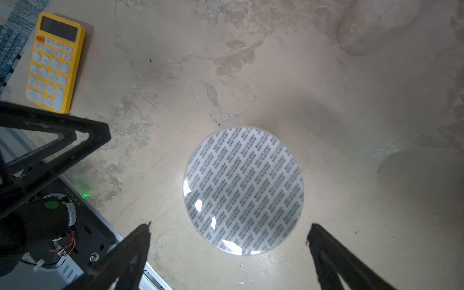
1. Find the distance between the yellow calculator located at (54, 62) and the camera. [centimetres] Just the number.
26
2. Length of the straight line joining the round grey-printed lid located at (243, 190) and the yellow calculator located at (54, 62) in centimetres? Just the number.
36
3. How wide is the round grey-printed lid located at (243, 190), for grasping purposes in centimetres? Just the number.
8
